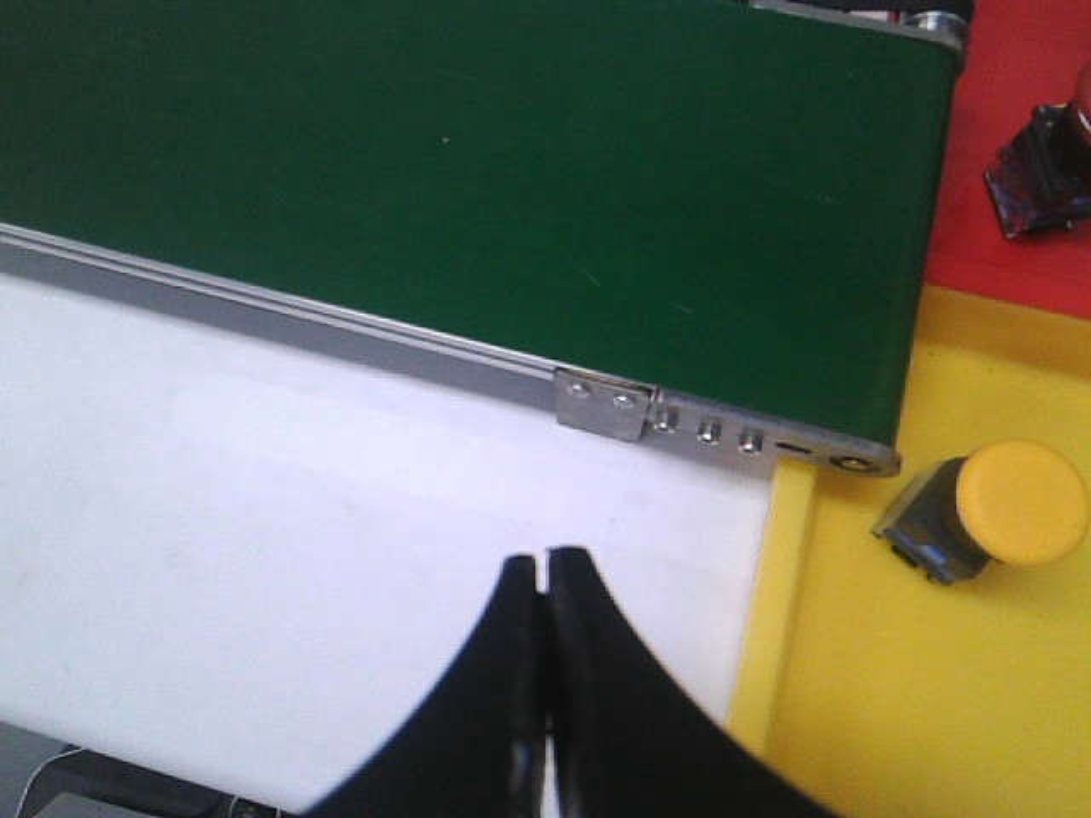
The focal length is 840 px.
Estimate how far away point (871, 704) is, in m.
0.305
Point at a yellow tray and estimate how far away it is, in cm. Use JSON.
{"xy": [899, 694], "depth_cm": 30.5}
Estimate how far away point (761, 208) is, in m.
0.290
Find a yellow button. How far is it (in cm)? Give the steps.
Location: (1020, 495)
Edge pixels: (1022, 440), (1022, 564)
Apparent span = 564 - 440 = 124 px
Real span ≈ 3.7 cm
Distance from the camera = focal length · real span / apparent span = 840 · 3.7 / 124 = 25.1 cm
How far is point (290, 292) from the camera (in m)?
0.288
